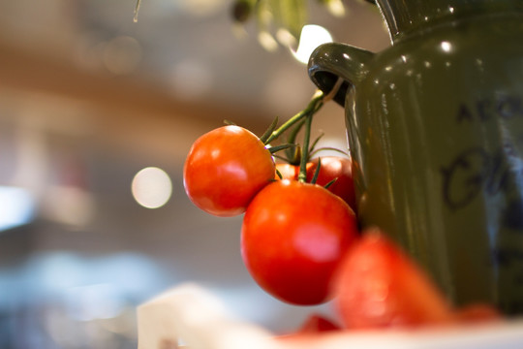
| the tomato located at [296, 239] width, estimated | 4.2 cm |
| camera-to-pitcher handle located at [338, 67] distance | 30.4 cm |
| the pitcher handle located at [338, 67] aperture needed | 2.5 cm |
